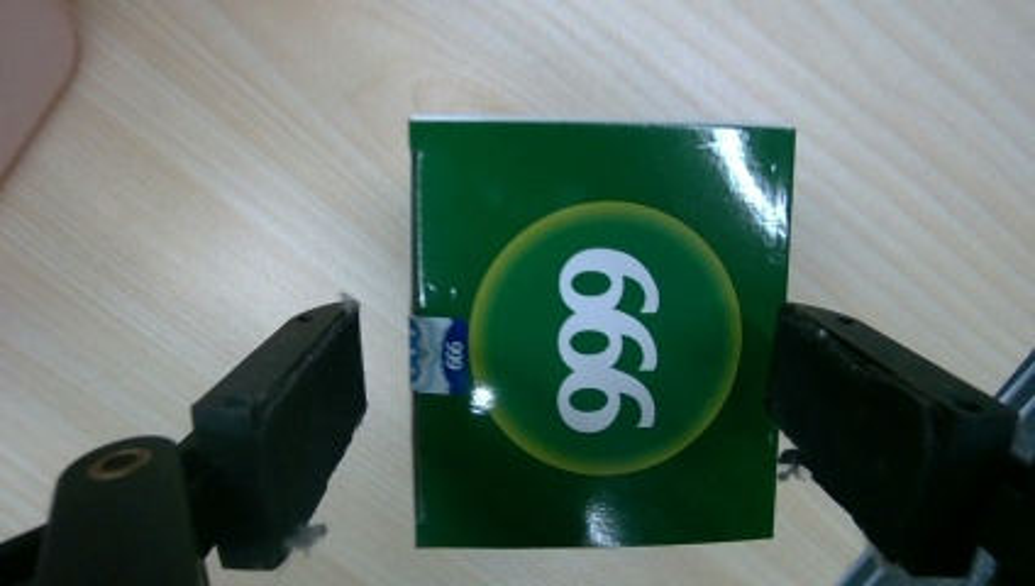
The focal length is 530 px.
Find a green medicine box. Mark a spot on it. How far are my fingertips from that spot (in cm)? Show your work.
Where the fingertips would meet: at (558, 323), depth: about 11.2 cm
Green medicine box: at (601, 230), depth: about 10.1 cm
Ahead = object depth - fingertip depth = 10.1 - 11.2 = -1.1 cm
Right of the fingertips: about 0.7 cm
Down from the fingertips: about -1.8 cm
Straight-line distance = sqrt(ahead^2 + right^2 + down^2) = sqrt((-1.1)^2 + 0.7^2 + (-1.8)^2) = 2.2 cm
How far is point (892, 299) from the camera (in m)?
0.185
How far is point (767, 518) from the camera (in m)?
0.110
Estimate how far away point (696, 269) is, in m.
0.103
